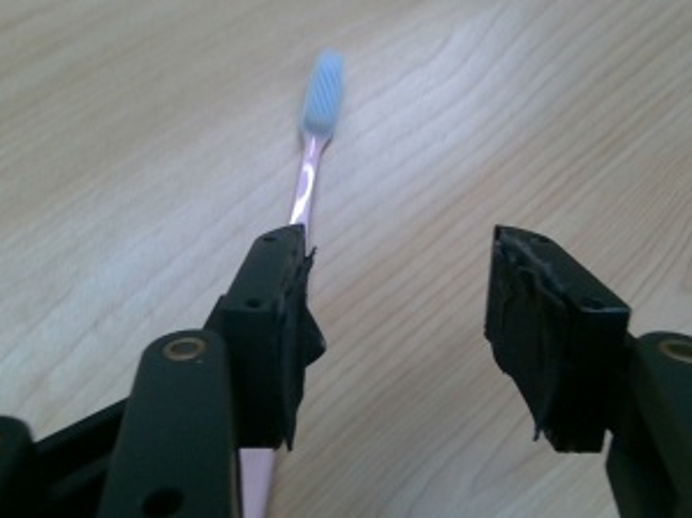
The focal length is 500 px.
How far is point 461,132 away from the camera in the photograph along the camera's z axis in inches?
7.15

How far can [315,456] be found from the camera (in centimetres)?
15.6

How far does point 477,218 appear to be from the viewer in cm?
17.7

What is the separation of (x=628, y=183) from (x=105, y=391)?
19.5cm

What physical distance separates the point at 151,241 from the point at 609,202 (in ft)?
0.534

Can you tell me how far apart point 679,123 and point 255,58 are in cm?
16.5

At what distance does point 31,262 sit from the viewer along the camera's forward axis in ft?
0.508

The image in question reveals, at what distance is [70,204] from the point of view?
159mm

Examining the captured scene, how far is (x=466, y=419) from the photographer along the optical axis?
0.539 feet

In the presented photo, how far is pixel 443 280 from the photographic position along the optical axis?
6.74 inches

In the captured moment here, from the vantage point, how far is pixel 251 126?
17.2cm

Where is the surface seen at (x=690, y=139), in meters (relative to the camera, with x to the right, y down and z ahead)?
(0.135, -0.047, 0.195)

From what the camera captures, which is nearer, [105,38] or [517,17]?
[105,38]

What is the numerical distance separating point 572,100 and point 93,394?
0.195m

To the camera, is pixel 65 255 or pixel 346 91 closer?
pixel 65 255

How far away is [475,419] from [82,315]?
0.129 m

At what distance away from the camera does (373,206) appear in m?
0.172

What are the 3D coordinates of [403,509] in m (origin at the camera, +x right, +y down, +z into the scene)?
(0.018, 0.079, 0.157)

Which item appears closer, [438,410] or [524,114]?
[438,410]

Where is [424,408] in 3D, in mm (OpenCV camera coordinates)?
(26, 49, 163)

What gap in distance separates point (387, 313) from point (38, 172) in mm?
121
